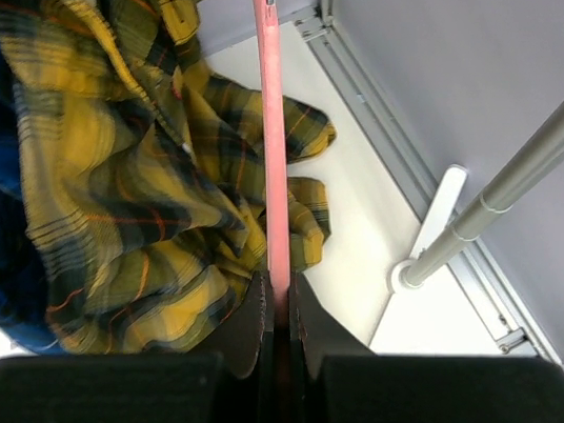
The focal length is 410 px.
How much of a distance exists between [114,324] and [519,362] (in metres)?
0.299

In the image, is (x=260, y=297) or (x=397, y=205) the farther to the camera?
(x=397, y=205)

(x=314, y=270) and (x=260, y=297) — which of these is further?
(x=314, y=270)

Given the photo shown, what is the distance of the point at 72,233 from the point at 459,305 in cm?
51.7

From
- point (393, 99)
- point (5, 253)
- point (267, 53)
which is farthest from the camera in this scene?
point (393, 99)

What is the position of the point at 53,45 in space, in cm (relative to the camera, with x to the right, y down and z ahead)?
(-11.0, -7.9, 20.0)

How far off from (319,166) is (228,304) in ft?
0.958

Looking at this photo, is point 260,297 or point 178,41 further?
point 178,41

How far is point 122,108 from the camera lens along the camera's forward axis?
0.900 ft

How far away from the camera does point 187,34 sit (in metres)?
0.325

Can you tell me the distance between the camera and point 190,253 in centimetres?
35.6

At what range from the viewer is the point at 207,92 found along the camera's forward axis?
0.667m

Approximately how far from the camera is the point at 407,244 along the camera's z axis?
23.50 inches

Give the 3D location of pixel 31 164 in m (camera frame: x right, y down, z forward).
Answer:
(-0.111, -0.021, 0.182)

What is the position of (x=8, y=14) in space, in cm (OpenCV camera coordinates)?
(-12.0, -8.6, 18.4)

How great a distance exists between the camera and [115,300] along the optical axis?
0.254m

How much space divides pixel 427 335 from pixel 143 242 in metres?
0.444

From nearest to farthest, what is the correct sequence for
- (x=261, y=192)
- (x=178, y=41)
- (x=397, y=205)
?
(x=178, y=41)
(x=261, y=192)
(x=397, y=205)

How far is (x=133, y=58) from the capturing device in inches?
12.71

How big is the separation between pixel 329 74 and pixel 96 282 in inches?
23.88

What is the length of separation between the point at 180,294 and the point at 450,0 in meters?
0.434

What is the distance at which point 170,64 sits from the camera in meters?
0.346

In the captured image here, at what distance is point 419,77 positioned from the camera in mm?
602
